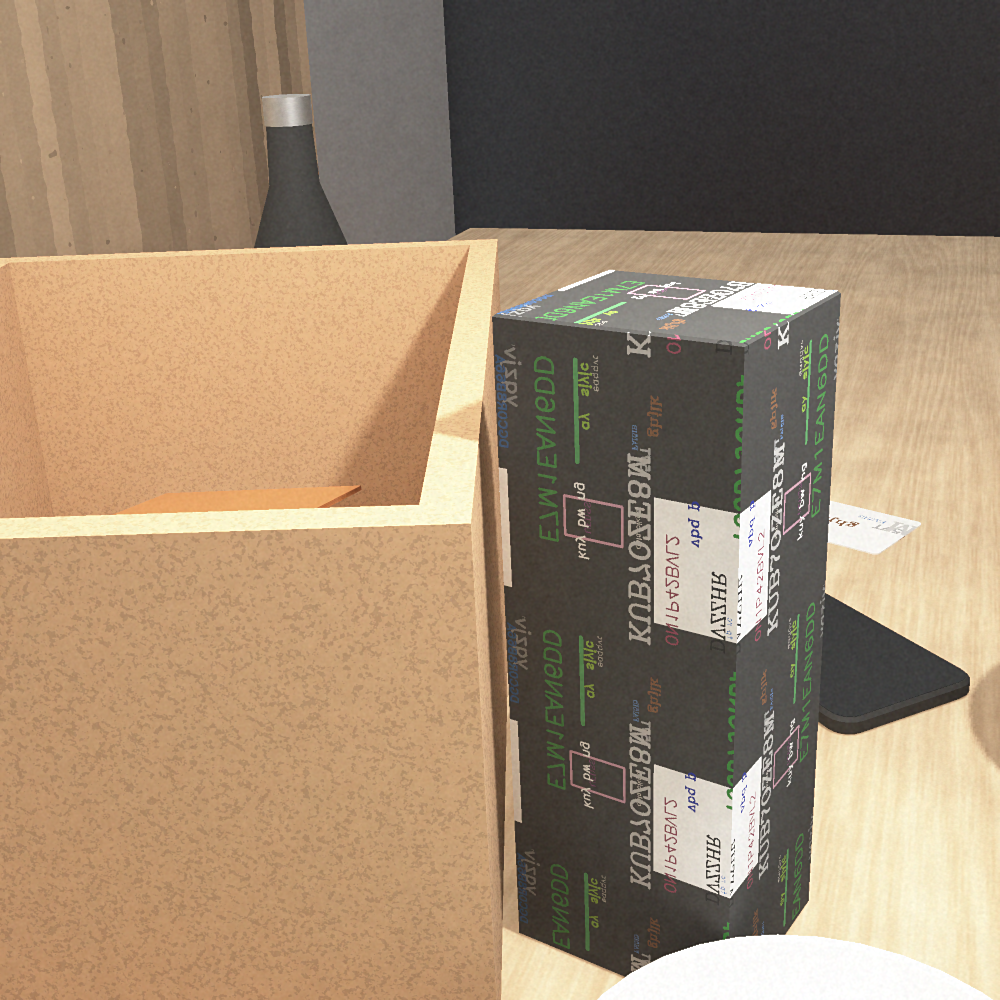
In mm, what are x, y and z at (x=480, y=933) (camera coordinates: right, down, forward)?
(-5, 119, 365)

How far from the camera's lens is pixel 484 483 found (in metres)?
0.410

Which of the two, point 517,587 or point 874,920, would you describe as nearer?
point 517,587

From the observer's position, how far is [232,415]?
0.697 meters

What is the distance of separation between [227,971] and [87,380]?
399 mm

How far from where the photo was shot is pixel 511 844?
48.1cm

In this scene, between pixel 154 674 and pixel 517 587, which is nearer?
pixel 154 674

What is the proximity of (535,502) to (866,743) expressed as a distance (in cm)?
23.3

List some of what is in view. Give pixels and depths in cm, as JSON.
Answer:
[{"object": "box", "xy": [664, 605], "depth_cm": 35.9}]

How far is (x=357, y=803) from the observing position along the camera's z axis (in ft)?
1.149

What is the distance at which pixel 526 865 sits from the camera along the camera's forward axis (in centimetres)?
42.3

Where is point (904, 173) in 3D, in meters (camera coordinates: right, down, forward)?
(0.856, -0.691, 2.804)

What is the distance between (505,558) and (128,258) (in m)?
0.366

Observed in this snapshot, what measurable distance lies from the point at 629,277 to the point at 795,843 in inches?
7.32

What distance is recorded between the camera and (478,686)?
33.7cm

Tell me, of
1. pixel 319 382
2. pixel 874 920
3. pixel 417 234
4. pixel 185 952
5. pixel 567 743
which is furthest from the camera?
pixel 417 234

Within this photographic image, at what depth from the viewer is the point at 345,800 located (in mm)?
350

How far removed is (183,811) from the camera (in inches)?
13.86
